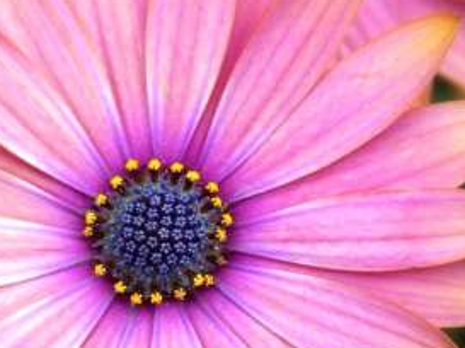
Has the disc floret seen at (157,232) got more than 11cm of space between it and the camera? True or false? True
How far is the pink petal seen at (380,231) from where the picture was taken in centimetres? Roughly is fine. The depth at the pink petal seen at (380,231) is 18cm.
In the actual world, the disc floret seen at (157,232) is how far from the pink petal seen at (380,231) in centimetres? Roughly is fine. The direct distance between the disc floret seen at (157,232) and the pink petal seen at (380,231) works out to 2cm.
